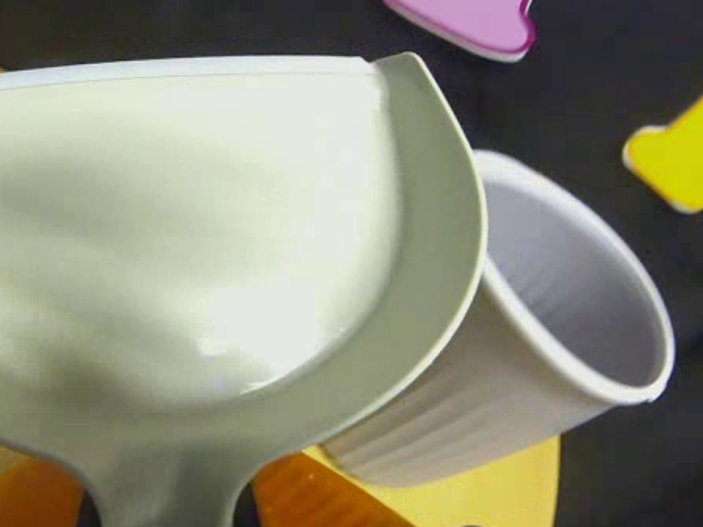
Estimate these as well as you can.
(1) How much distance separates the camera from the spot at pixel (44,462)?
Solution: 10.2 centimetres.
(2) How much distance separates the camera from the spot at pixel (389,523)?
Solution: 9.8 centimetres.
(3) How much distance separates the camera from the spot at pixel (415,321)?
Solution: 14.6 centimetres.
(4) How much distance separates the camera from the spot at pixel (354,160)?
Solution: 17.3 centimetres.
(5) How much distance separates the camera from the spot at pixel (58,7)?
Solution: 31.8 centimetres.
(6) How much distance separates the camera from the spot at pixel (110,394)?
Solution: 13.1 centimetres.
